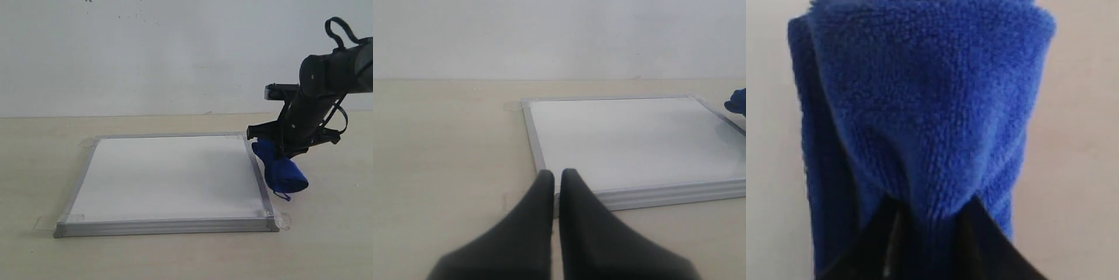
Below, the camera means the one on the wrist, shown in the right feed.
Could you estimate how far pixel (x=1089, y=181) is from the camera? 6.8 inches
Tell me the distance between the camera and pixel (x=854, y=266). 3.2 inches
How far apart, point to point, are pixel (x=1054, y=250) and pixel (x=780, y=29)? 5.7 inches
Less than 4 inches between the lens and pixel (x=1054, y=250)? Return a boolean. false
